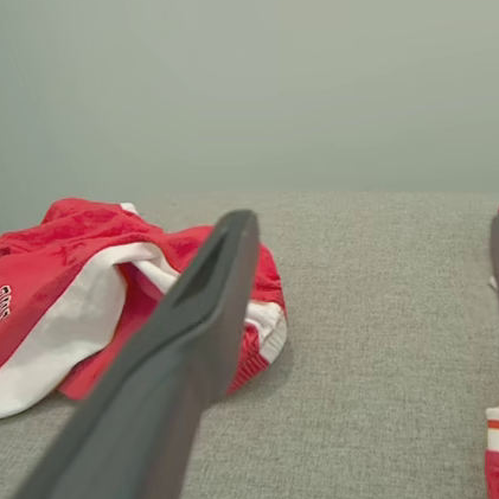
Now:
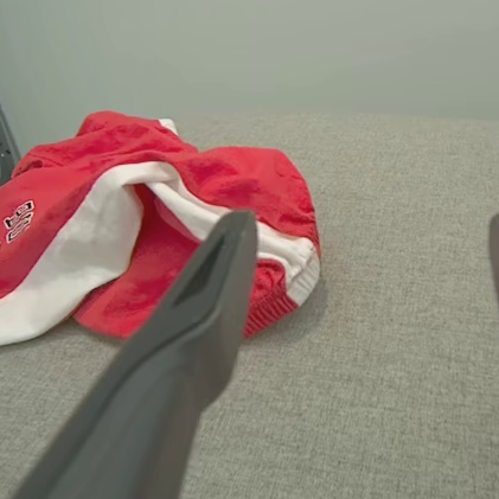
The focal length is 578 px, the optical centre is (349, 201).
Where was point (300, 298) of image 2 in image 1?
[271, 356]
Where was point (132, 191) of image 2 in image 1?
[119, 269]
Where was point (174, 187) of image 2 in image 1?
[157, 264]
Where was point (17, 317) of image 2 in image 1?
[4, 393]
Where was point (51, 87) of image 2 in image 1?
out of view
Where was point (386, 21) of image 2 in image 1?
[327, 105]
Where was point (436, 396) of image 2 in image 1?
[395, 433]
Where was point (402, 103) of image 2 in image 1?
[344, 178]
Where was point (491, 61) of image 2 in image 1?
[423, 137]
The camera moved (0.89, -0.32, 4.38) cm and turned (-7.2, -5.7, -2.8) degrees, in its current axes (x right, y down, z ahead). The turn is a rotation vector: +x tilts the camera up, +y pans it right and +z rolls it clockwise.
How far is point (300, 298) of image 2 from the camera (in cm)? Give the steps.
Same point in image 1: (271, 356)
Lens distortion: small
Corrected for the turn = (271, 356) rotated by (7.2, 5.7, 2.8) degrees = (325, 277)
Disparity in x = 325 - 300 = 25 px
Pixels from centre = 325 - 349 = -24 px
Depth = (focal length * move right - pixels from centre * move ahead) / disparity = (578 * 0.89 - (-24) * 4.38) / 25 = (514.42 - (-105.12)) / 25 = 619.54 / 25 = 24.8 cm
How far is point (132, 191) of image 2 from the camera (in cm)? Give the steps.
Same point in image 1: (119, 269)
Lens distortion: small
Corrected for the turn = (119, 269) rotated by (7.2, 5.7, 2.8) degrees = (183, 185)
Disparity in x = 183 - 132 = 51 px
Pixels from centre = 183 - 349 = -166 px
Depth = (focal length * move right - pixels from centre * move ahead) / disparity = (578 * 0.89 - (-166) * 4.38) / 51 = (514.42 - (-727.08)) / 51 = 1241.5 / 51 = 24.3 cm
